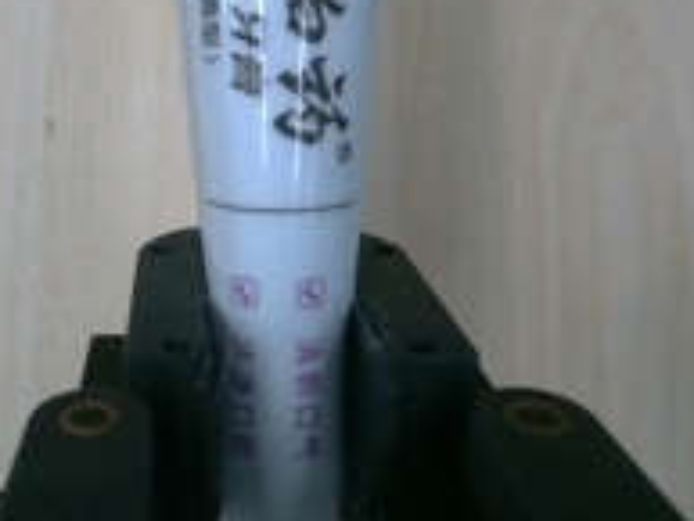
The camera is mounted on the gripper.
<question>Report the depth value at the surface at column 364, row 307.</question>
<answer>7.5 cm from the camera.</answer>
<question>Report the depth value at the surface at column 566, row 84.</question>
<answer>18.3 cm from the camera.</answer>
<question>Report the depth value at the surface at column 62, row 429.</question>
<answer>5.9 cm from the camera.</answer>
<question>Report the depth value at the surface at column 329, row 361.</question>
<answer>7.2 cm from the camera.</answer>
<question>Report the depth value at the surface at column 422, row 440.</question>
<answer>6.9 cm from the camera.</answer>
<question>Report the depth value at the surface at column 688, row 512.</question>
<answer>17.6 cm from the camera.</answer>
